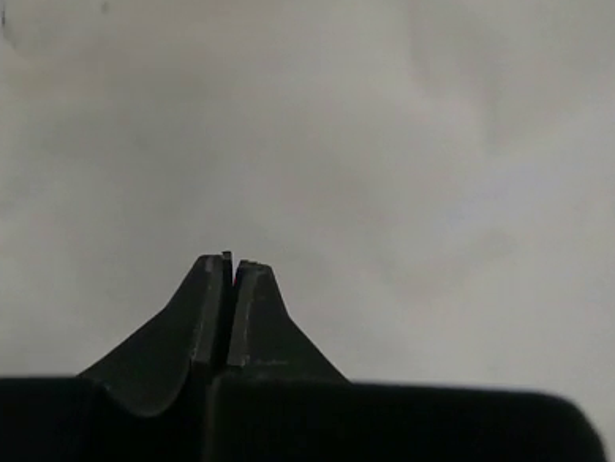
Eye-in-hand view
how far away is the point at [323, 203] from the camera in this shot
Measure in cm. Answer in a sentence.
I'd say 24.6 centimetres.
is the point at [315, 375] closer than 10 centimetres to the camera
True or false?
true
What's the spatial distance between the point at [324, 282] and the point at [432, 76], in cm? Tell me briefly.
Straight line: 9.3 centimetres.
